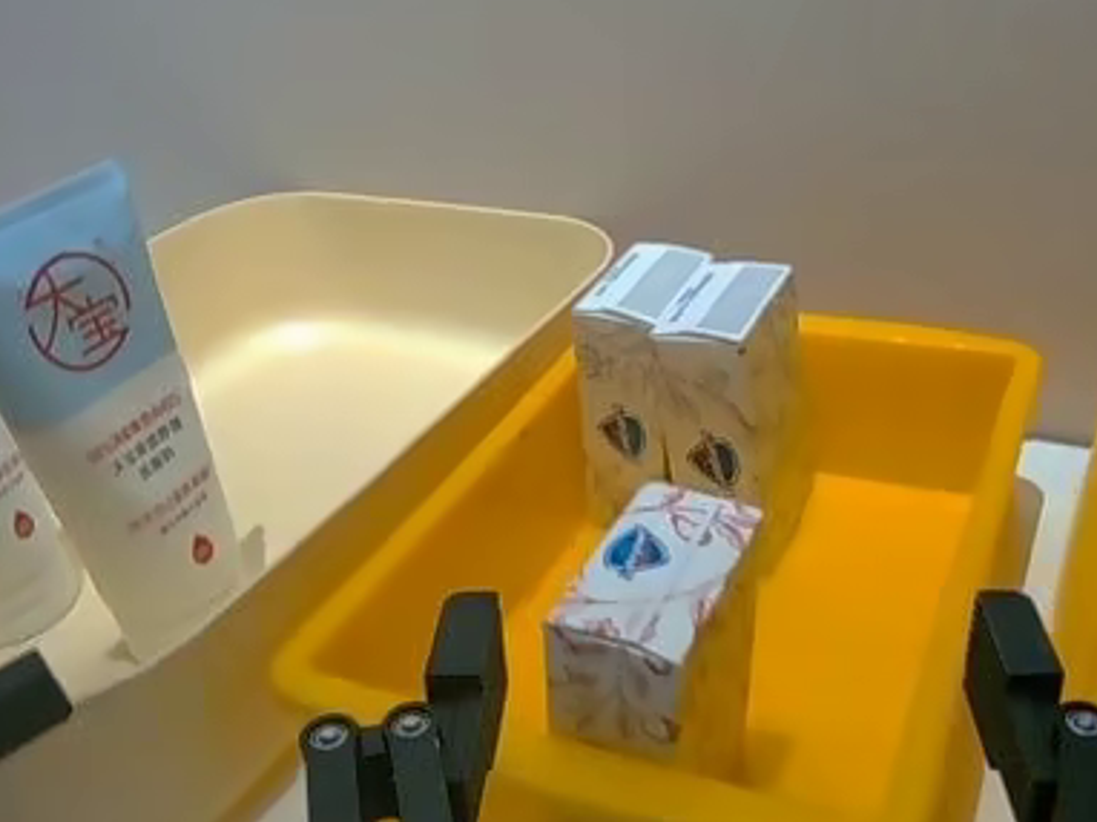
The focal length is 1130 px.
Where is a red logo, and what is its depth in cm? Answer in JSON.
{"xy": [78, 303], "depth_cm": 35.6}
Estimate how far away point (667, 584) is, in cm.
27.5
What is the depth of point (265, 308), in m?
0.630
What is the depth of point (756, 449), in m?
0.397
